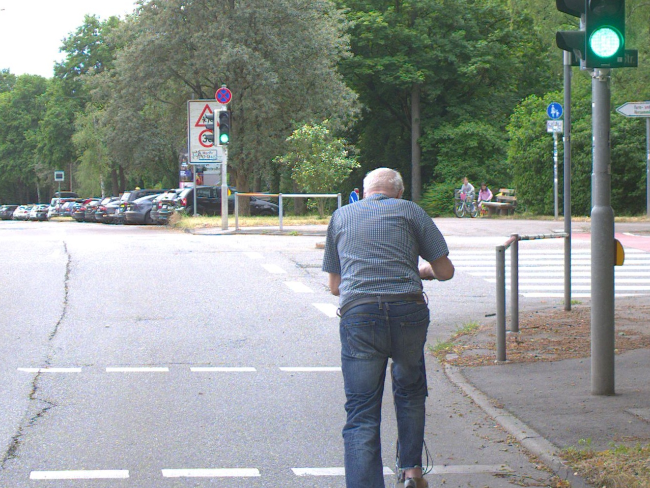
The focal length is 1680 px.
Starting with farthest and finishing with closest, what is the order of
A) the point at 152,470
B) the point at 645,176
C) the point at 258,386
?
1. the point at 645,176
2. the point at 258,386
3. the point at 152,470

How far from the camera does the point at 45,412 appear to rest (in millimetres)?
11307

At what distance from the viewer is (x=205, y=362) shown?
1422 cm

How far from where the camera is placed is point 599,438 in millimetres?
9946

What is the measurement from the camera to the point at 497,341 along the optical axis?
52.5 feet

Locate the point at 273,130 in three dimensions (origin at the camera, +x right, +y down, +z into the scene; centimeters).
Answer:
(-158, -351, 5223)

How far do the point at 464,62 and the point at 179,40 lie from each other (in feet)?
46.4

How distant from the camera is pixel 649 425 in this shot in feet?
33.8

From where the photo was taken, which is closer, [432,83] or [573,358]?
[573,358]

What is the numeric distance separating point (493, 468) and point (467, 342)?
23.0 ft

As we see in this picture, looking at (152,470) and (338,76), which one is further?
(338,76)

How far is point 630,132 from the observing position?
1683 inches

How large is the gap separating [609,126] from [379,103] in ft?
76.2

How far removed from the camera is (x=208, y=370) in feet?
45.3

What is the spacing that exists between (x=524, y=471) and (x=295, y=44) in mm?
41760

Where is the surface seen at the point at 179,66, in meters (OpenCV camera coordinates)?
(-4.49, -5.41, 51.58)

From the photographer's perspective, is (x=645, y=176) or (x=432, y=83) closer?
(x=645, y=176)

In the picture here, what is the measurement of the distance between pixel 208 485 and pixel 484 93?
54137 millimetres

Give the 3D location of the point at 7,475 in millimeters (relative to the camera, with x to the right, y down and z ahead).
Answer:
(-1695, 1229, 8973)

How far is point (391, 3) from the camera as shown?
6048 cm

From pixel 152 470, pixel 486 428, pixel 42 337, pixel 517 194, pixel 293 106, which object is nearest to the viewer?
pixel 152 470

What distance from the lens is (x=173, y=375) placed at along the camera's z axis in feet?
44.0

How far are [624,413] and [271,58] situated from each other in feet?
131
